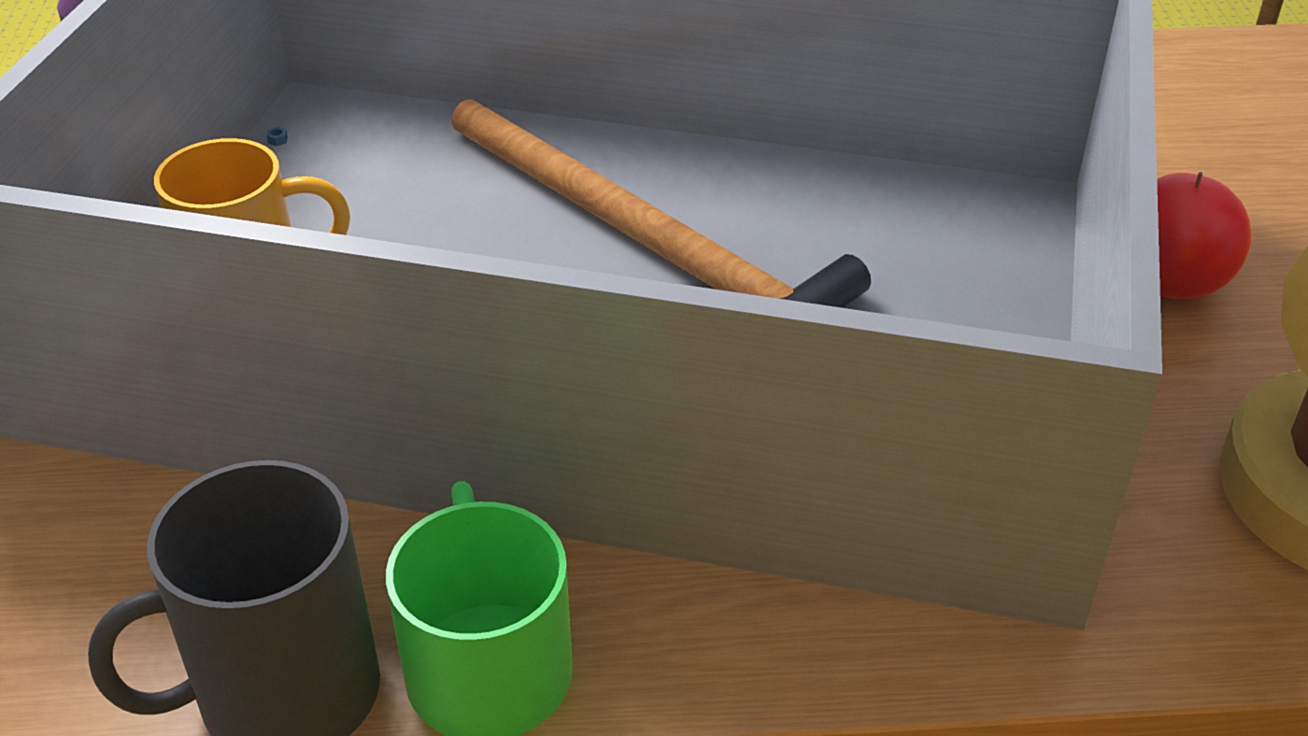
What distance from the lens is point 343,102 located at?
109.2 centimetres

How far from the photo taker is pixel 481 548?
0.71 meters

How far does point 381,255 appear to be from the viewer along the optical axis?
2.237 feet

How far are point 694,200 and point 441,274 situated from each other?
0.35m

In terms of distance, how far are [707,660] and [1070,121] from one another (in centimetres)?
47.5

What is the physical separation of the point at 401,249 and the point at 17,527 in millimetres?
278

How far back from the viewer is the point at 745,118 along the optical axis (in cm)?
104.4

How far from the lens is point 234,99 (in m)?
1.03

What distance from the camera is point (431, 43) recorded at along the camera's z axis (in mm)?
1063

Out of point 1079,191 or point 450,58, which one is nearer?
point 1079,191

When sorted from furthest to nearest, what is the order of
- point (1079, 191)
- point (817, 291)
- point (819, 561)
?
point (1079, 191), point (817, 291), point (819, 561)

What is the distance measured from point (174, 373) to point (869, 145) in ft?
1.65

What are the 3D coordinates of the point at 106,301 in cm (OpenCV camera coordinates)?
(-27.2, -3.3, 74.2)

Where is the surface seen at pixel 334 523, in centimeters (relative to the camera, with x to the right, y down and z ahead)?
(-14.4, 7.0, 67.3)

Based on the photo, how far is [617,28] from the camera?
1020mm

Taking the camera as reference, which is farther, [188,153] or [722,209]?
[722,209]

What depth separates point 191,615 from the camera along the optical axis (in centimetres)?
61.4
